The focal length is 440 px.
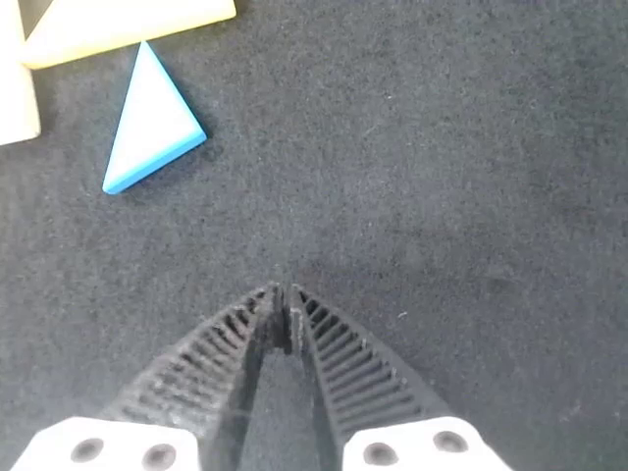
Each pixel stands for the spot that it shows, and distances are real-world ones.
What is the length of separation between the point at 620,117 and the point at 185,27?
14.0 centimetres

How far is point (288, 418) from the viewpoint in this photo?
0.427 ft

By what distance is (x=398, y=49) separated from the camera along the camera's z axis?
0.469ft

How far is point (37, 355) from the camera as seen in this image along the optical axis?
0.433 ft

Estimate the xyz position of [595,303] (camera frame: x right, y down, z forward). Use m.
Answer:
(0.084, 0.022, 0.131)

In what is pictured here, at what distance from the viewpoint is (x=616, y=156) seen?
0.14 metres

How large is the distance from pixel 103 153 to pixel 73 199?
0.02 m

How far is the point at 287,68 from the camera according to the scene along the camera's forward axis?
0.454 feet

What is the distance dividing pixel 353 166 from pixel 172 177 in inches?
2.18

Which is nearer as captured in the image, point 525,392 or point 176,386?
point 176,386

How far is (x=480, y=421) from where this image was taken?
129mm

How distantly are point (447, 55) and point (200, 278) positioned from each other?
0.342 feet

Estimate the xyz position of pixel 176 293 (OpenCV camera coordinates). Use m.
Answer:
(-0.039, 0.019, 0.133)

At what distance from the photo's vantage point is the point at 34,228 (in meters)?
0.14

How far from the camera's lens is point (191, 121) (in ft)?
0.44

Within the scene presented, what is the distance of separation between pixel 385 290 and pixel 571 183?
67 millimetres

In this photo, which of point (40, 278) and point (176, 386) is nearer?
point (176, 386)

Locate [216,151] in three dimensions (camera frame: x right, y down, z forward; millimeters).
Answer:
(-28, -24, 136)

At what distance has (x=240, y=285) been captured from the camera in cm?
13.3

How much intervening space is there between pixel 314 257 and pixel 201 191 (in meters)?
0.04
